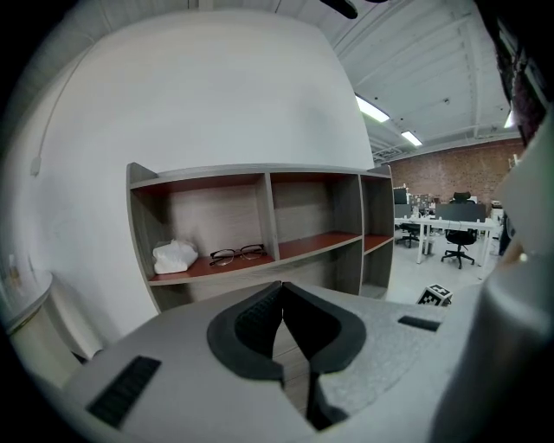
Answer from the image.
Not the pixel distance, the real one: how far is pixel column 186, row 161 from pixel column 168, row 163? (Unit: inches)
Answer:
Just about 2.2 in.
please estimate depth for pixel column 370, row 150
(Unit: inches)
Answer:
Its depth is about 22.8 in.
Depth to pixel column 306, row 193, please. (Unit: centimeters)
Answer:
Depth: 45.7 cm.
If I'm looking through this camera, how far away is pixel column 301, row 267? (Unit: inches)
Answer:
That's 18.6 in.
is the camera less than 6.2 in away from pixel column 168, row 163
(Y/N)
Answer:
N.
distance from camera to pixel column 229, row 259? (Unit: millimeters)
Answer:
315 mm or so.
